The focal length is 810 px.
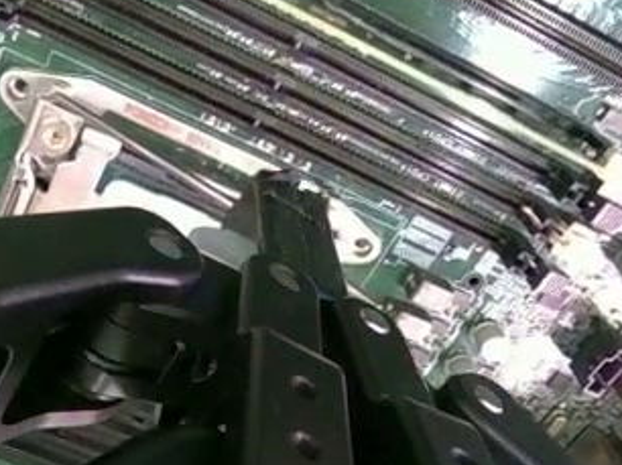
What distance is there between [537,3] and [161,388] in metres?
0.120

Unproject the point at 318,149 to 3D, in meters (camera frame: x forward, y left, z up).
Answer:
(0.197, -0.001, 0.020)

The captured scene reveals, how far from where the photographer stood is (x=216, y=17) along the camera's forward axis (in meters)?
0.179

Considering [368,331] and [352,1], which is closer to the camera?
[368,331]

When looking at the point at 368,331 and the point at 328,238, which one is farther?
the point at 328,238

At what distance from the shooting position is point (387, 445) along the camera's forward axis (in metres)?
0.100

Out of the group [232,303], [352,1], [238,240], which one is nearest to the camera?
[232,303]

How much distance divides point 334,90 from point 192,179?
40 mm

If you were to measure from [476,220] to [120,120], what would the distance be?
0.091 meters

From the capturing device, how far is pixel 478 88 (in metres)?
0.194

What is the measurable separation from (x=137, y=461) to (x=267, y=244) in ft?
0.204

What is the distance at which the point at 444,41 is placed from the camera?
0.189 meters

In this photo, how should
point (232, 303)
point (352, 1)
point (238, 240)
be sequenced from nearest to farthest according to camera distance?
1. point (232, 303)
2. point (238, 240)
3. point (352, 1)

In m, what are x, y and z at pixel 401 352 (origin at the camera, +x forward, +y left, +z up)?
(0.124, -0.014, -0.018)

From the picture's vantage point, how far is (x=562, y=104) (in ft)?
0.654

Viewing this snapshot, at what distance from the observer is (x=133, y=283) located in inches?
4.11

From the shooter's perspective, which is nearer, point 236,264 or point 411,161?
point 236,264

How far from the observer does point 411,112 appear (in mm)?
194

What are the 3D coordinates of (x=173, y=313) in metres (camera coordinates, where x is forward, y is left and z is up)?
(0.111, 0.019, -0.011)

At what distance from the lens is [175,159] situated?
0.194 m

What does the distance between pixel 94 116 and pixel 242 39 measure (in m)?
0.040

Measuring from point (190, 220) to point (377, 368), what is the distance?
9.2 cm

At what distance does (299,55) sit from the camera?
185 mm
